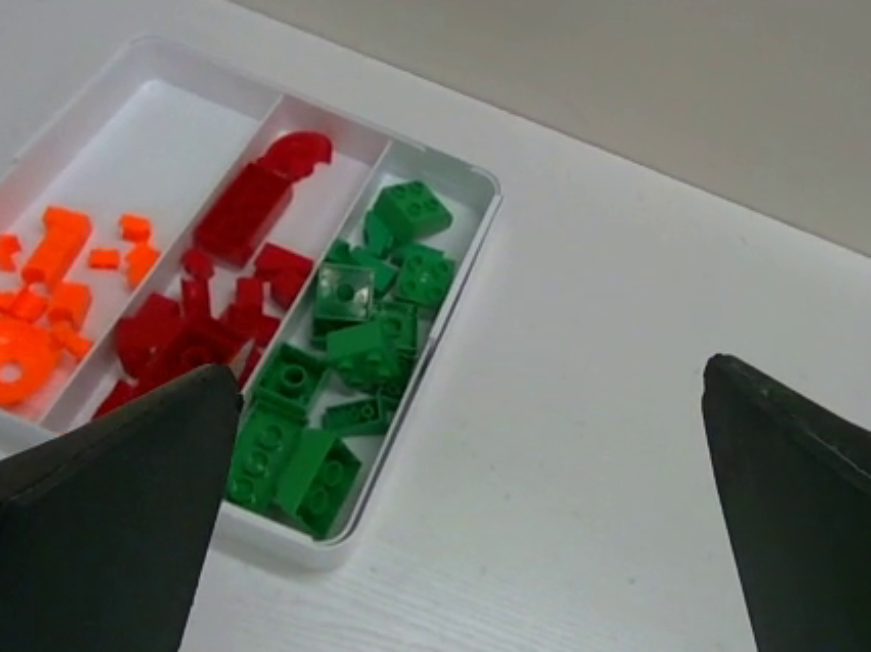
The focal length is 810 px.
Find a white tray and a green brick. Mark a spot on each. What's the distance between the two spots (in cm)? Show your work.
White tray: at (158, 133), depth ≈ 54.0 cm
Green brick: at (407, 207), depth ≈ 51.0 cm
Gap across the image ≈ 17.9 cm
Depth gap = 54.0 - 51.0 = 3.0 cm
Straight-line distance = √(gap across the image² + depth gap²) = √(17.9² + 3.0²) = 18.1 cm
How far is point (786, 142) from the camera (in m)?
0.59
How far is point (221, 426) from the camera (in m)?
0.14
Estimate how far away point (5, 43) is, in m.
0.56
